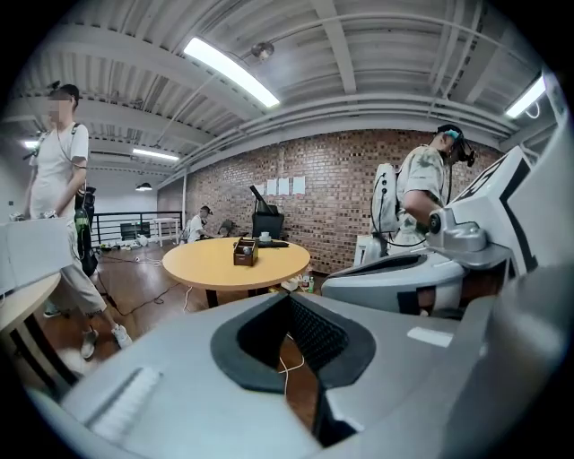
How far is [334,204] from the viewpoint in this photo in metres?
2.005

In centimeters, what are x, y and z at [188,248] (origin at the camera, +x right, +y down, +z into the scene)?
(-74.5, 16.2, 89.8)

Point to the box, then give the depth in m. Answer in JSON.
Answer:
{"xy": [246, 252], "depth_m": 0.665}

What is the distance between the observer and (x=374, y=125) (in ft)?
5.158

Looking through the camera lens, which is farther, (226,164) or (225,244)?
(226,164)

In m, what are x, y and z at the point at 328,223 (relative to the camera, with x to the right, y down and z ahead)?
(0.671, -0.064, 2.076)

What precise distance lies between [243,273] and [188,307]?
1.283 metres

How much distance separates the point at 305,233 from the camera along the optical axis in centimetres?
227.4

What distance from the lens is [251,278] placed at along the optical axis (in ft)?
1.824

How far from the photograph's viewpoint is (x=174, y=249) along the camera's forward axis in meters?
0.835

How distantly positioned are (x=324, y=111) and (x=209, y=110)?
220.4 cm

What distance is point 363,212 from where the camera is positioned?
181.4 centimetres

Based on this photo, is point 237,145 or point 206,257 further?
point 237,145

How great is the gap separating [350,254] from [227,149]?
12.214 ft

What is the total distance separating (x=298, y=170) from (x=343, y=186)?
0.817 m

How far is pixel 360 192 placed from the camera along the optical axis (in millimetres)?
1805

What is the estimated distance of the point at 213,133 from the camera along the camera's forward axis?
9.249 feet

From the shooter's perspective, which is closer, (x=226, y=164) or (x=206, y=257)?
(x=206, y=257)
